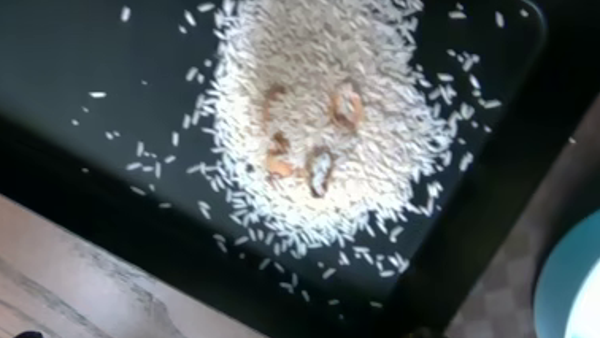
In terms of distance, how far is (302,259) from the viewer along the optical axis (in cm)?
24.7

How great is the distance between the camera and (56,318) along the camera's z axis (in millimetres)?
242

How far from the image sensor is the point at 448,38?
0.240 meters

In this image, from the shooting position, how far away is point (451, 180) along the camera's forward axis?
0.250m

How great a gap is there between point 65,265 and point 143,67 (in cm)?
10.4

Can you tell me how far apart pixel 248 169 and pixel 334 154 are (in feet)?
0.129

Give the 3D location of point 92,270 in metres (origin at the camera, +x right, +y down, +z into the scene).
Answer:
(-0.102, 0.050, 0.241)

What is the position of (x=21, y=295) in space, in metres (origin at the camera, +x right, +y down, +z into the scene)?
(-0.139, 0.064, 0.239)

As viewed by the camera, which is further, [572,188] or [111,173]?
[572,188]

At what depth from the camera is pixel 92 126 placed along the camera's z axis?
9.01 inches

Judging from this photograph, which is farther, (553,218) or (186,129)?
(553,218)

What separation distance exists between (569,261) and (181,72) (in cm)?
18.8

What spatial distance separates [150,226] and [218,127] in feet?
0.184

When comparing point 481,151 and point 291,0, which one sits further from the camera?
point 481,151

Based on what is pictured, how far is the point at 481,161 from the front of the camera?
24.7cm

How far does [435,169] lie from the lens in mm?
248

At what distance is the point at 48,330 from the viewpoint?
0.243m

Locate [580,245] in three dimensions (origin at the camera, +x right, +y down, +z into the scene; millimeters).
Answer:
(119, 33, 241)

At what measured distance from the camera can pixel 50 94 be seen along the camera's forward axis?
225 mm

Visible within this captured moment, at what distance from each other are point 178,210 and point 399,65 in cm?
11.9

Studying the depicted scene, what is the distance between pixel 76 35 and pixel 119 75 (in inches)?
1.04
